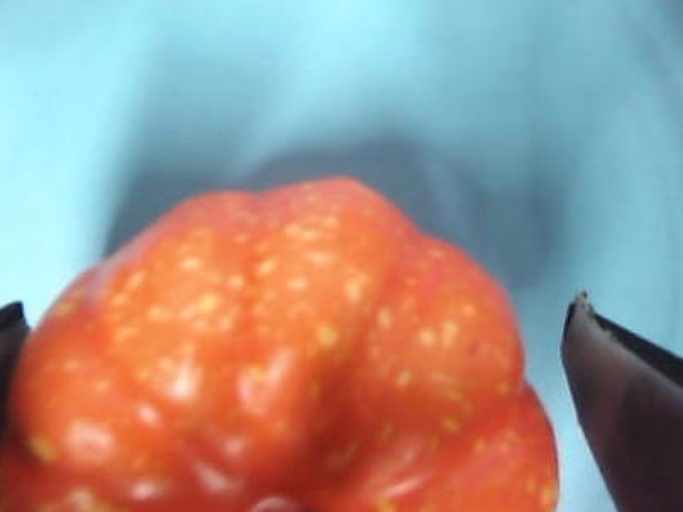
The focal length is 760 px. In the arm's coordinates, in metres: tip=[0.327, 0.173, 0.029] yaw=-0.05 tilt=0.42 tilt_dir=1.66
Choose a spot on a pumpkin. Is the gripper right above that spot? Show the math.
Pumpkin: pixel (278, 400)
Where the gripper would land: (299, 323)
Error right in the picture ≈ 0.000 m
Error up in the picture ≈ -0.003 m
Picture right, in the arm's axes = (cos(yaw), sin(yaw)) = (cos(-0.05), sin(-0.05)) = (0.999, -0.050)
Picture up, in the arm's axes = (-sin(yaw), cos(yaw)) = (0.050, 0.999)
Move = error right × picture right + error up × picture up = 0.000 × (0.999, -0.050) + (-0.003) × (0.050, 0.999) = (0.000, -0.003) m
New position = tip + move = (0.327, 0.173) + (0.000, -0.003) = (0.327, 0.170) m
Length of the move = √(0.000² + (-0.003)²) = 0.003 m
Lined up (within 0.02 m)? 0.003 < 0.02, so yes
